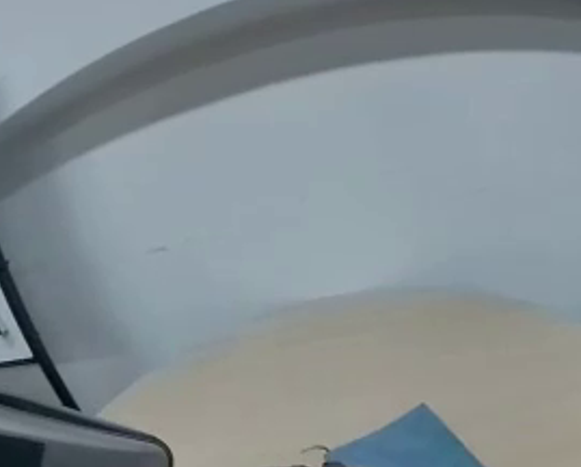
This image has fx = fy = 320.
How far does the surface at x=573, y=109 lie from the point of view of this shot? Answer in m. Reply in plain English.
From where the picture was taken, the surface at x=573, y=109 is about 0.753 m away.

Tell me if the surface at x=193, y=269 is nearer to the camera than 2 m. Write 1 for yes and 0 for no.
1

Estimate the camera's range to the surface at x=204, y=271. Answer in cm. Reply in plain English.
Measured from the camera, the surface at x=204, y=271 is 99.6 cm away.

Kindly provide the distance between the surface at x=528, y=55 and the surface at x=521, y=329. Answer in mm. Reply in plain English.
The direct distance between the surface at x=528, y=55 and the surface at x=521, y=329 works out to 759 mm.

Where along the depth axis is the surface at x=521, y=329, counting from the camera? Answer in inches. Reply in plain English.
The estimated depth of the surface at x=521, y=329 from the camera is 21.2 in.

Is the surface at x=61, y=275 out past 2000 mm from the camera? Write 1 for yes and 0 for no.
0

